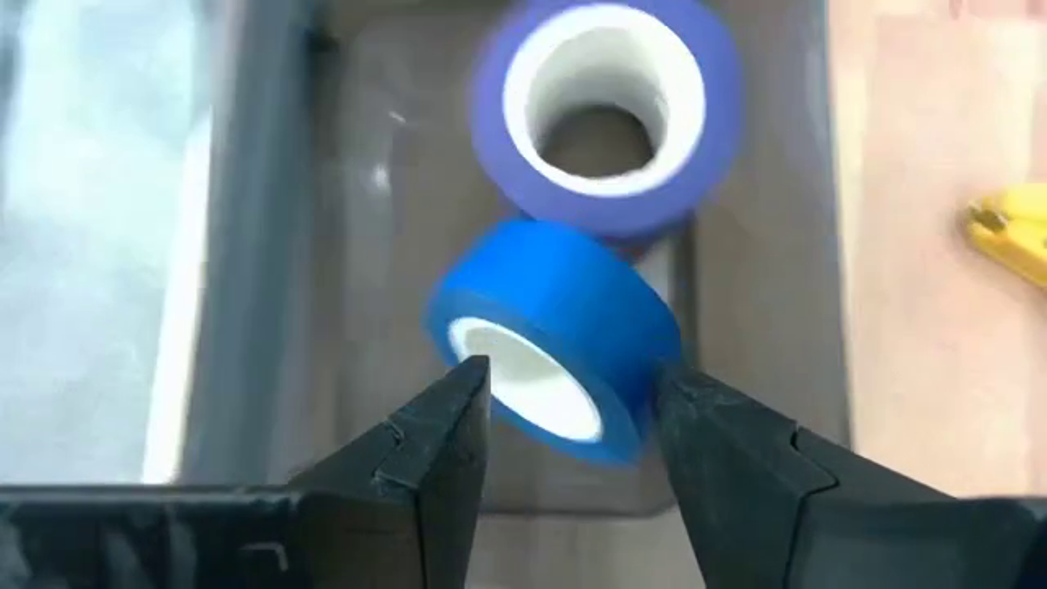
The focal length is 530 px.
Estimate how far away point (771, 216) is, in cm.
16.2
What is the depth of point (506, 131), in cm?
11.8
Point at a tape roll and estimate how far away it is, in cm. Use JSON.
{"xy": [543, 305], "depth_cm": 10.0}
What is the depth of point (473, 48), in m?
0.177
